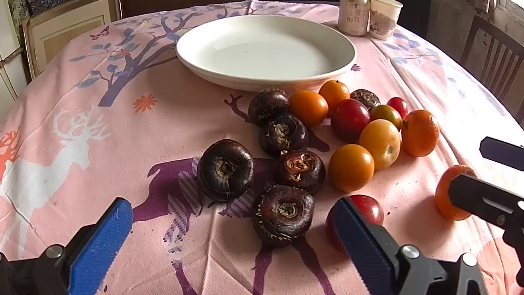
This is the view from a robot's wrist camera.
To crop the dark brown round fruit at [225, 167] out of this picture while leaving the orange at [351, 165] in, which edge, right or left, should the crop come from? left
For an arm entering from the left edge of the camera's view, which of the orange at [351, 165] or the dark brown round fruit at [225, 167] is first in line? the dark brown round fruit
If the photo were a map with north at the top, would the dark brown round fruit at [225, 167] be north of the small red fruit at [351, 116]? no
